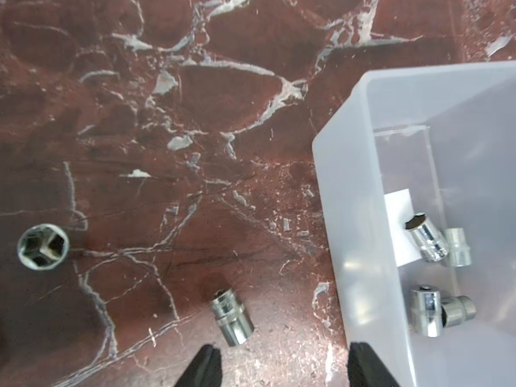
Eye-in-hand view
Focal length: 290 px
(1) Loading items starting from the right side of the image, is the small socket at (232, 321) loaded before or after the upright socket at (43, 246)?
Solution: before
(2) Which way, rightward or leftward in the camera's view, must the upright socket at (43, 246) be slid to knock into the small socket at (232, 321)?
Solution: rightward
